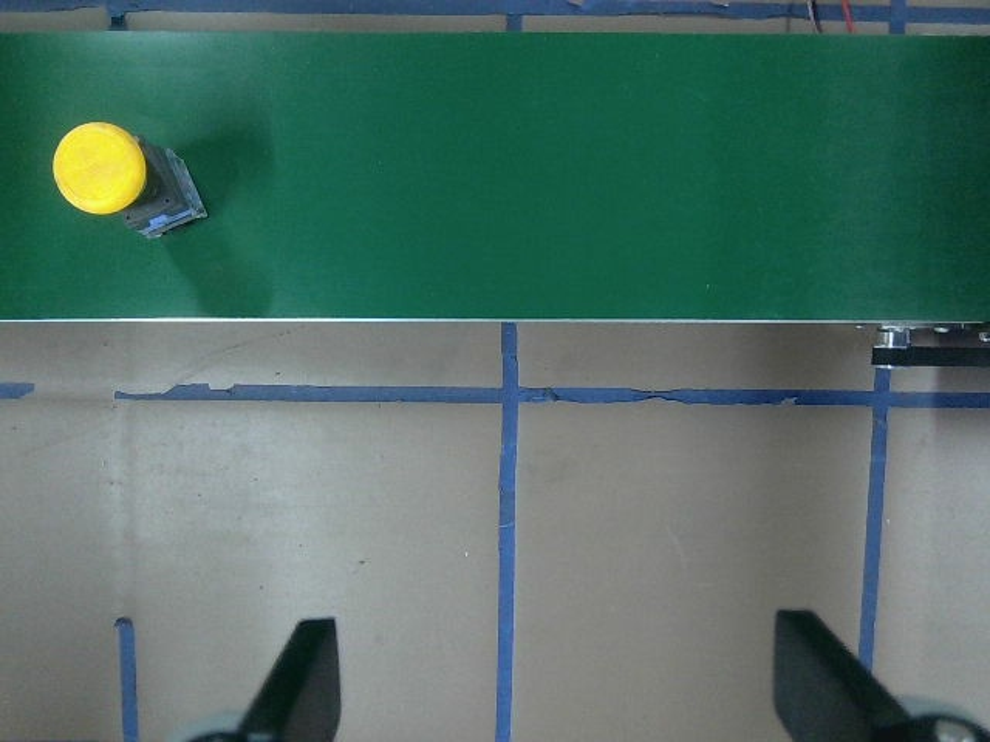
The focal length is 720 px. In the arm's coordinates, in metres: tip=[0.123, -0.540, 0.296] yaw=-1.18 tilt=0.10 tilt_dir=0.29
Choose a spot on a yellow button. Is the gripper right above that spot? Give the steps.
Yellow button: pixel (101, 170)
Going straight down, the gripper lands at: (514, 455)
Gap right in the picture ≈ -0.179 m
Gap up in the picture ≈ 0.147 m
Picture right, in the arm's axes = (cos(yaw), sin(yaw)) = (cos(-1.18), sin(-1.18)) = (0.381, -0.925)
Picture up, in the arm's axes = (-sin(yaw), cos(yaw)) = (0.925, 0.381)
Move = gap right × picture right + gap up × picture up = -0.179 × (0.381, -0.925) + 0.147 × (0.925, 0.381) = (0.068, 0.222) m
Target = tip + move = (0.123, -0.540) + (0.068, 0.222) = (0.191, -0.318) m
Distance to move = √(0.068² + 0.222²) = 0.232 m
Lined up (within 0.02 m)? 0.232 ≥ 0.02, so no
